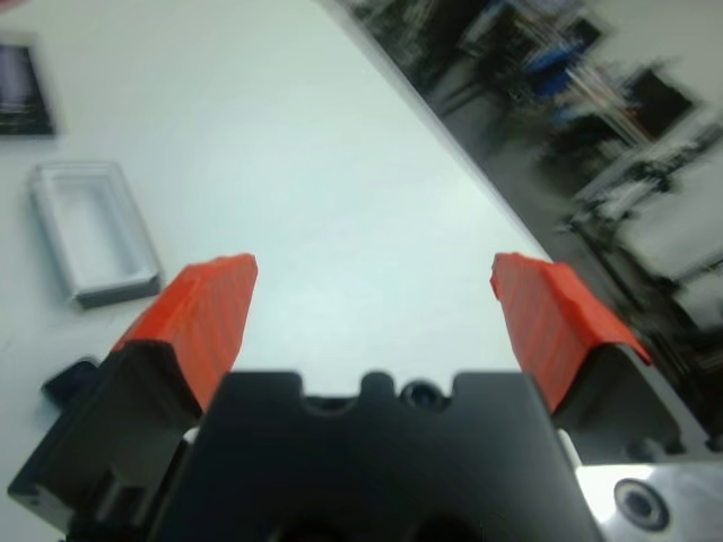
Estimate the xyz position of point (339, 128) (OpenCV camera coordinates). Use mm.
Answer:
(-44, -221, 453)

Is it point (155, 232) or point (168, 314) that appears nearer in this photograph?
point (168, 314)

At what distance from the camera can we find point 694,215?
2.300 meters

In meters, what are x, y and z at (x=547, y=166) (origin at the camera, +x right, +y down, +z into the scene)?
(1.484, -1.070, 2.856)

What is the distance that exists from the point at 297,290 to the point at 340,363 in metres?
0.069

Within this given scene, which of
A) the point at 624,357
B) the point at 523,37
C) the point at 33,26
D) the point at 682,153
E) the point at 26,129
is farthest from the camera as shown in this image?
the point at 523,37

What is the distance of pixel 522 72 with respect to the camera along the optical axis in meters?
2.506

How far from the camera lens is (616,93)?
2.354m

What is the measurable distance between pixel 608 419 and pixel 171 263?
25.7 cm

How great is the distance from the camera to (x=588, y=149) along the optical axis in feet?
8.621

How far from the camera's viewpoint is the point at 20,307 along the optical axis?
0.179 meters

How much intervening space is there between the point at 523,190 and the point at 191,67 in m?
2.524

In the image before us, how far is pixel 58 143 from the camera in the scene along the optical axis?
0.785ft

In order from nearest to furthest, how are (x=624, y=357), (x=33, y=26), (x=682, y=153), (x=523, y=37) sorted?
(x=624, y=357) < (x=33, y=26) < (x=682, y=153) < (x=523, y=37)

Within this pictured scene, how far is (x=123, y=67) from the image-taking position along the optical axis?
315 millimetres

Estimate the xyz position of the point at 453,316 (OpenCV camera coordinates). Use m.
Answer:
(0.088, 0.026, 0.367)

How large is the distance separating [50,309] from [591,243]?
2902mm

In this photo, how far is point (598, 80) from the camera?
2410 mm

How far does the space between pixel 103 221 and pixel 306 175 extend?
0.645 feet

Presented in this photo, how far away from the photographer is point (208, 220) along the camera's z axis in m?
0.270

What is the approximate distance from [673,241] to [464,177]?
2758mm

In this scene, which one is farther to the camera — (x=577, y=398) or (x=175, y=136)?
(x=175, y=136)

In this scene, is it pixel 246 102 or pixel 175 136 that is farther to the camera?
pixel 246 102
